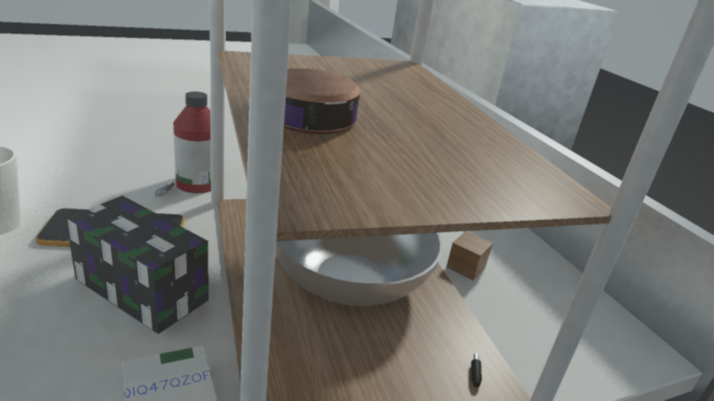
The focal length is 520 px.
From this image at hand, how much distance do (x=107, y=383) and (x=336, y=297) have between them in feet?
0.727

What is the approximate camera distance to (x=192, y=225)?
2.287 feet

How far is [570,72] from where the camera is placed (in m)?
1.687

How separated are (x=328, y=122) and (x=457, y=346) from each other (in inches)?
10.92

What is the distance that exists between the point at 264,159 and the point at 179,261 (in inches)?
10.85

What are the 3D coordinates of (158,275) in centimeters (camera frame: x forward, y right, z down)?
(49.1, -18.6, 7.0)

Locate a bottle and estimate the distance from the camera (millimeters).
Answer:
[193, 145], 733 millimeters

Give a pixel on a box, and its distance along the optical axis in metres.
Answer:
[139,262], 0.491 metres

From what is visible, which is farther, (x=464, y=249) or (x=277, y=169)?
(x=464, y=249)

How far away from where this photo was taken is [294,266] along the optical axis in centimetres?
53.6

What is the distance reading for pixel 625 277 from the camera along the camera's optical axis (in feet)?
2.148

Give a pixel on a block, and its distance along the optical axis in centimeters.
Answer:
(468, 255), 66.1 centimeters

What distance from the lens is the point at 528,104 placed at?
1.685 meters

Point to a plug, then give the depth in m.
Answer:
(476, 371), 0.512 m

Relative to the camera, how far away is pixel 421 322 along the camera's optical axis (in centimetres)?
57.8

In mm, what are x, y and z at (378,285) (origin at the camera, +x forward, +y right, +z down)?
(520, 22, 84)

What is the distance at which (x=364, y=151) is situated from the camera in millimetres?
434

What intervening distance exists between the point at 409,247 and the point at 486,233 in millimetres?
174

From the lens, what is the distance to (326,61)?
26.26 inches

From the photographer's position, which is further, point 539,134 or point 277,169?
point 539,134
